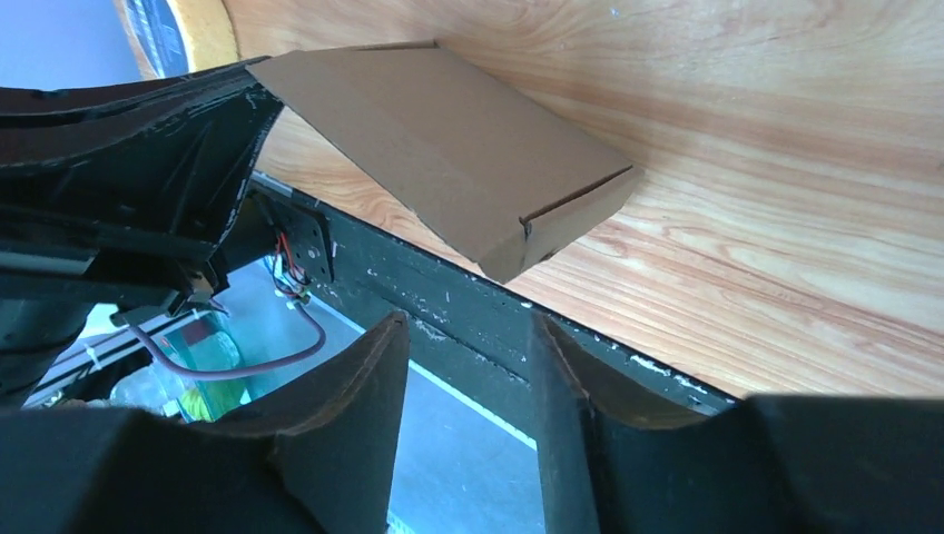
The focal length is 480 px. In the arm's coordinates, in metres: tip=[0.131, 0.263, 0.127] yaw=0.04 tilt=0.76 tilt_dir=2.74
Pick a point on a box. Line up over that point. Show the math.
Box: at (505, 178)
Where the gripper would land: (540, 255)
Error right in the picture ≈ -0.013 m
Error up in the picture ≈ 0.030 m
Picture right, in the arm's axes = (cos(yaw), sin(yaw)) = (cos(0.04), sin(0.04)) = (0.999, 0.040)
Picture up, in the arm's axes = (-sin(yaw), cos(yaw)) = (-0.040, 0.999)
Move = error right * picture right + error up * picture up = -0.013 * (0.999, 0.040) + 0.030 * (-0.040, 0.999) = (-0.014, 0.029) m
New position = tip + move = (0.131, 0.263) + (-0.014, 0.029) = (0.117, 0.292) m
Length of the move = sqrt((-0.014)^2 + 0.029^2) = 0.032 m
Lined up already (within 0.02 m)? 0.032 >= 0.02, so no
